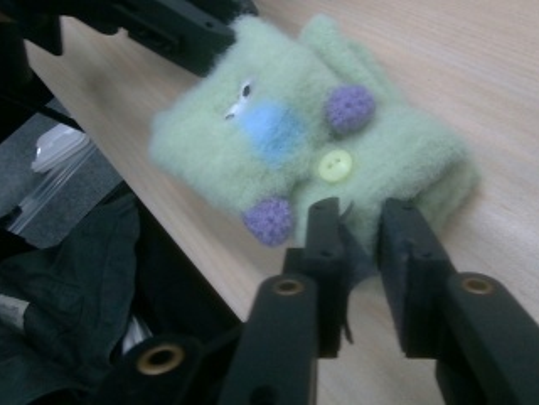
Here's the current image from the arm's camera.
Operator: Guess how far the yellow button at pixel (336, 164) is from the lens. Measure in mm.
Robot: Roughly 113mm.
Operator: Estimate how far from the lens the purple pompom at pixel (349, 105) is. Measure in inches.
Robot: Somewhere near 4.3in.
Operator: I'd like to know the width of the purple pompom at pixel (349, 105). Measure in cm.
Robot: I'd estimate 1.6cm.
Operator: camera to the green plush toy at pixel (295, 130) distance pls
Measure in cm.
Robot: The depth is 12.5cm.
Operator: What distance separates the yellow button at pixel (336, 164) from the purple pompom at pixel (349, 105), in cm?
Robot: It's about 1.8cm.
